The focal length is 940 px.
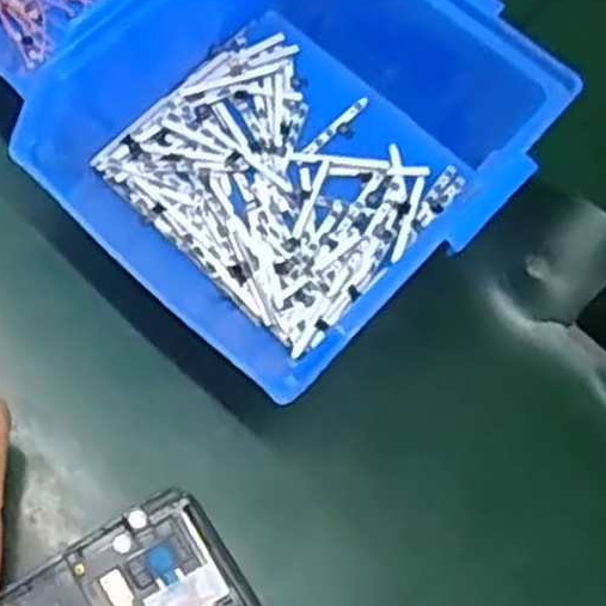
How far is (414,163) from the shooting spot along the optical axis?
354 mm

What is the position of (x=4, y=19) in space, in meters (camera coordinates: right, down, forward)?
(-0.112, -0.107, 0.343)

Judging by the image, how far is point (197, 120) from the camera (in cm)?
34.4

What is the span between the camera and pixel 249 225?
1.093 ft

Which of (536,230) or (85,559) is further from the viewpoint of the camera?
(536,230)

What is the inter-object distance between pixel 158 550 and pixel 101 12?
16.1 cm

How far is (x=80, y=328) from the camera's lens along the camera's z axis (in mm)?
318

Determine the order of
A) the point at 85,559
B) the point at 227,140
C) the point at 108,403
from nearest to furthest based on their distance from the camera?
the point at 85,559 < the point at 108,403 < the point at 227,140

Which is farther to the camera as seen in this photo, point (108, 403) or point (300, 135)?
point (300, 135)

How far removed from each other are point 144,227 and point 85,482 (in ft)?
0.297

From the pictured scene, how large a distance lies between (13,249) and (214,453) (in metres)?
0.101

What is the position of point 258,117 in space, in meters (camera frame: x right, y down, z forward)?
(-0.017, -0.069, 0.350)

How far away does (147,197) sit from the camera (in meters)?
0.330

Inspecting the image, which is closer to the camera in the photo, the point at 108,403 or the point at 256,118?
the point at 108,403

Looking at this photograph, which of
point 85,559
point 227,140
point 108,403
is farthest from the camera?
point 227,140

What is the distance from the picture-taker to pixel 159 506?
0.268 meters

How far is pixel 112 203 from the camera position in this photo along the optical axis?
32.9 centimetres

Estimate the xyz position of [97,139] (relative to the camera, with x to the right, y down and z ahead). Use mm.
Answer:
(-74, -59, 331)

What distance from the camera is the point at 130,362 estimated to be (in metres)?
0.315

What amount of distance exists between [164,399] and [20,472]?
0.054 m

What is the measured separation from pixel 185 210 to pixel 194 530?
0.385 ft

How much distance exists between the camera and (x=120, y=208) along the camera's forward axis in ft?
1.078

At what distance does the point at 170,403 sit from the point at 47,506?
5.3cm
